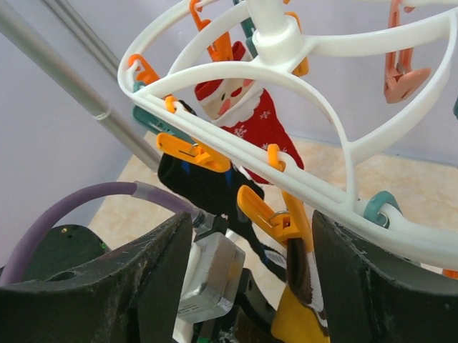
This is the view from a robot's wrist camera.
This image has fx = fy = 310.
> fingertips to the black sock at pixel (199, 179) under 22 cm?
yes
